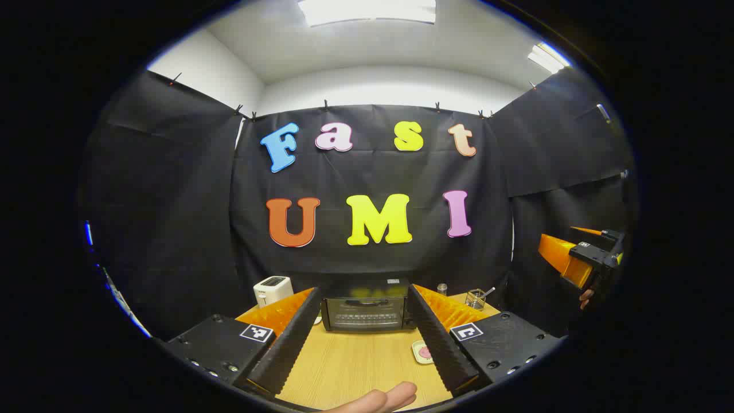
the spot at <378, 267> vs the electric oven at <367, 312> closest:
electric oven at <367, 312>
sensor-to-spot at <280, 221> distance (inches):
36.1
the spot at <402, 326> ↔ the electric oven at <367, 312> distance (inches):
5.7
